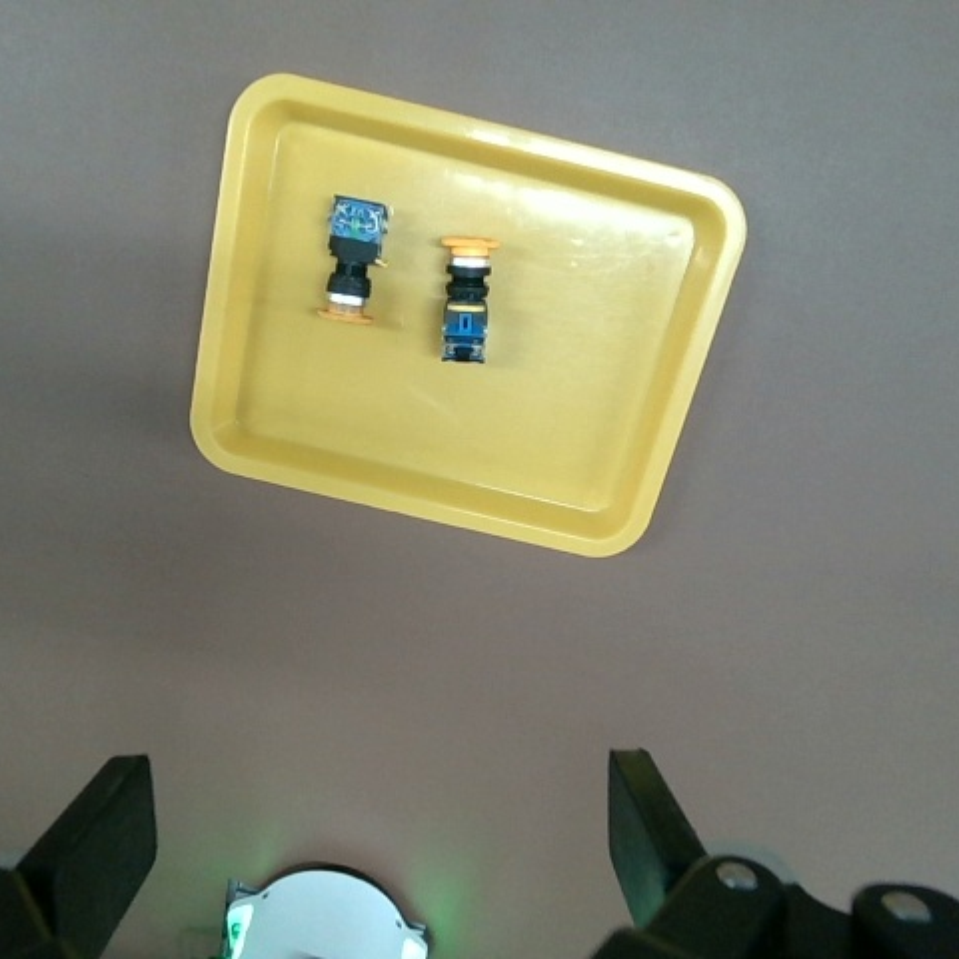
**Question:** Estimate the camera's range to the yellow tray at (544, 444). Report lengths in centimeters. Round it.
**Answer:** Relative to the camera, the yellow tray at (544, 444) sits at a depth of 56 cm.

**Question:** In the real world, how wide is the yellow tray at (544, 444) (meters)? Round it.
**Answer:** The width of the yellow tray at (544, 444) is 0.33 m.

